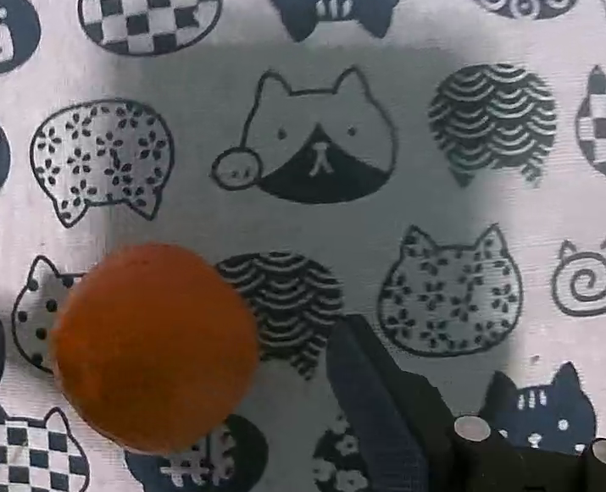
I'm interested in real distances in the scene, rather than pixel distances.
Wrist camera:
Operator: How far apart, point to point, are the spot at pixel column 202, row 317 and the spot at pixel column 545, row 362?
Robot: 0.101 meters
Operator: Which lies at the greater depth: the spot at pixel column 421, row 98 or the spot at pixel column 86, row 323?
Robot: The spot at pixel column 421, row 98
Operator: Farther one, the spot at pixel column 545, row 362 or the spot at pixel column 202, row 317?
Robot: The spot at pixel column 545, row 362
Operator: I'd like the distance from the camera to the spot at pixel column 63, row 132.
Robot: 0.135 meters
